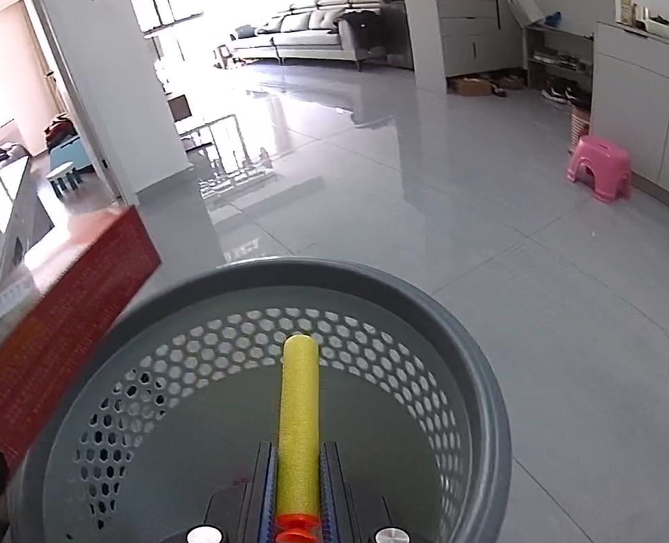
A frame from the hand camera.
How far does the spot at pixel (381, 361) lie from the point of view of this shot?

around 0.28 m

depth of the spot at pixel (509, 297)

around 1.26 m

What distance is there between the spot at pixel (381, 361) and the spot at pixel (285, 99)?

around 3.73 m

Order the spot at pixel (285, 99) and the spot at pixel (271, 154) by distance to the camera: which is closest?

the spot at pixel (271, 154)

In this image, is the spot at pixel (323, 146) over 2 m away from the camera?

yes

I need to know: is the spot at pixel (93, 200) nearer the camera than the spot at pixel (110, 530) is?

no

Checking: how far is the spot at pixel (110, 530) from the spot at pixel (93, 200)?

around 2.90 m

